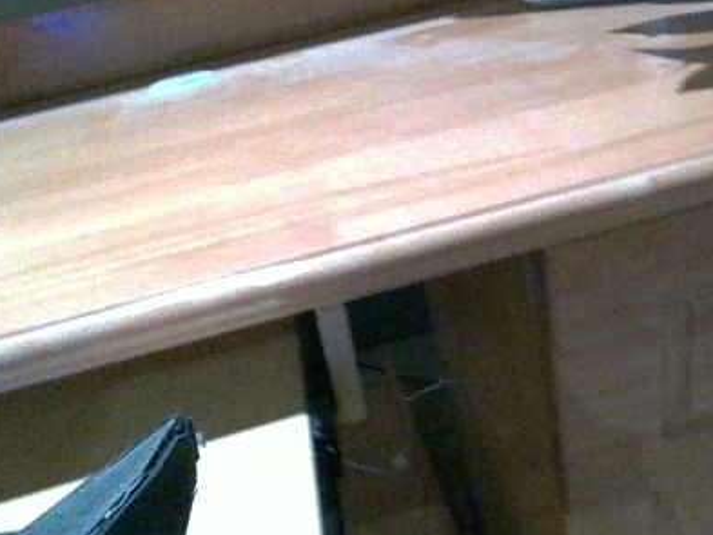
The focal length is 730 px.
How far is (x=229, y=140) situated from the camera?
0.514 meters

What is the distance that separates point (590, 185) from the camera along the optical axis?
33.3 centimetres

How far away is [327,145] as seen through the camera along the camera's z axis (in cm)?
46.0

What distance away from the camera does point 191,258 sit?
354 millimetres

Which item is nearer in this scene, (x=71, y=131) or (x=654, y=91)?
(x=654, y=91)

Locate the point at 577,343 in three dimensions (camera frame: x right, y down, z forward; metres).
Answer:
(0.119, 0.041, 0.378)

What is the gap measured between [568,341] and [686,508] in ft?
0.572

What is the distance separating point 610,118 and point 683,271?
0.099 meters

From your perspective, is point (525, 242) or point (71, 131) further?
point (71, 131)

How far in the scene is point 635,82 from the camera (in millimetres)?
442

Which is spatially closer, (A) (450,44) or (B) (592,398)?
(B) (592,398)

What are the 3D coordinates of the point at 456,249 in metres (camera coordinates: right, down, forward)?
(0.046, -0.008, 0.327)

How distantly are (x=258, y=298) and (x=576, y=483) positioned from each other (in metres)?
0.252

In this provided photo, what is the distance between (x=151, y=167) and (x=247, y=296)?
219 mm

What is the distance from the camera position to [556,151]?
1.231 ft

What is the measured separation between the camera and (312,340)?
0.366 meters

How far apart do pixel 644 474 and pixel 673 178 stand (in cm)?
20.9

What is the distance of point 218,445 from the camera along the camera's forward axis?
0.335 m

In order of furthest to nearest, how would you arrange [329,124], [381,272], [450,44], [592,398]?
[450,44] → [329,124] → [592,398] → [381,272]

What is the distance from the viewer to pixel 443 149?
0.412 metres

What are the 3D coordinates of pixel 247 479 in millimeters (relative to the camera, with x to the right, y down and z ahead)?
(-46, 91, 313)

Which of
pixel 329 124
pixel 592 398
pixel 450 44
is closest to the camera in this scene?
pixel 592 398

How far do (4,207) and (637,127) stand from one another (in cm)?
40.1
